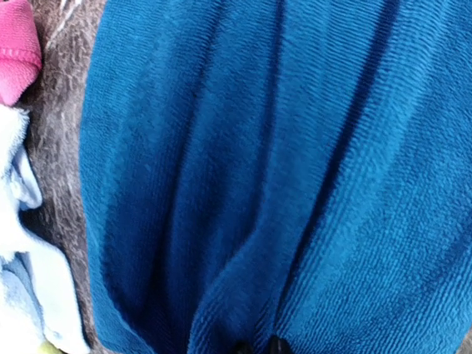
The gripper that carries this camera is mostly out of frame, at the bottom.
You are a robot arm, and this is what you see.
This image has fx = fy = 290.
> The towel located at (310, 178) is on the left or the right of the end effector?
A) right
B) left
A)
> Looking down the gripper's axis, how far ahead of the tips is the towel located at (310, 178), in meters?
0.011 m
